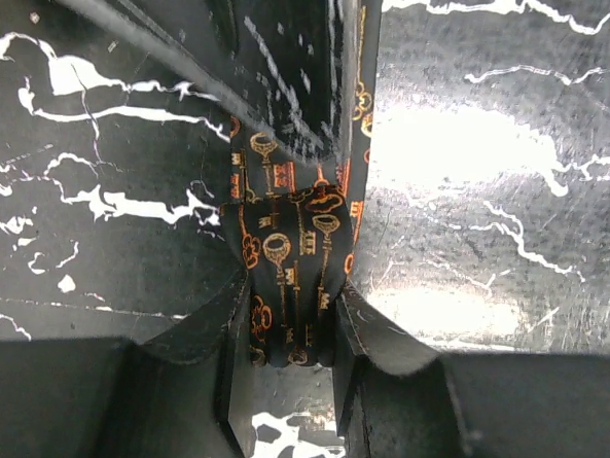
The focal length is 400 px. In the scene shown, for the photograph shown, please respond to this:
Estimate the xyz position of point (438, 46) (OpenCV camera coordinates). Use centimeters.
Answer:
(4.7, -6.4, 14.0)

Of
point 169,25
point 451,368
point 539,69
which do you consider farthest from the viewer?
point 539,69

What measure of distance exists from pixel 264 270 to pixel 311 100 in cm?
5.4

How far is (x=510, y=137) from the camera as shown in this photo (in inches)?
5.72

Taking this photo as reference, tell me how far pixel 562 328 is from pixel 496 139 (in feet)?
0.26

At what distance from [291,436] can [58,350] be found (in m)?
0.15

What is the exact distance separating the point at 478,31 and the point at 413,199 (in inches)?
2.47

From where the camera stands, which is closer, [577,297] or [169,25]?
[169,25]

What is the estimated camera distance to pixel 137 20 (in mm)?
71

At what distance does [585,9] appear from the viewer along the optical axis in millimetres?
137

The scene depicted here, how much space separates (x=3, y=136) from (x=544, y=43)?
20.1 cm

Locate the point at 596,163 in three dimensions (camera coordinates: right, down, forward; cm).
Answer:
(10.7, -2.4, 14.6)

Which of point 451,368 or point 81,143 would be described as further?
point 81,143

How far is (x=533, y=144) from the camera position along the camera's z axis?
5.73 inches

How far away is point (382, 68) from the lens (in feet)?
0.47

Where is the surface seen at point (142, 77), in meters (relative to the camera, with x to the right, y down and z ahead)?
(-0.059, -0.055, 0.144)

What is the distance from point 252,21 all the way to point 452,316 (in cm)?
13.1

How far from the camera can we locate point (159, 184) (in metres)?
0.15

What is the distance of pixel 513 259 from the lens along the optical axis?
153 millimetres

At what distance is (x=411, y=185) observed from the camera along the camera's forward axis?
0.15m

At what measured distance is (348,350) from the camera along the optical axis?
0.246ft

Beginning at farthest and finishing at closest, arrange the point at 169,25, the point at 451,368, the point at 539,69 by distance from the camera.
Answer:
the point at 539,69, the point at 169,25, the point at 451,368

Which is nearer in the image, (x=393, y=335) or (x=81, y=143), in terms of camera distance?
(x=393, y=335)
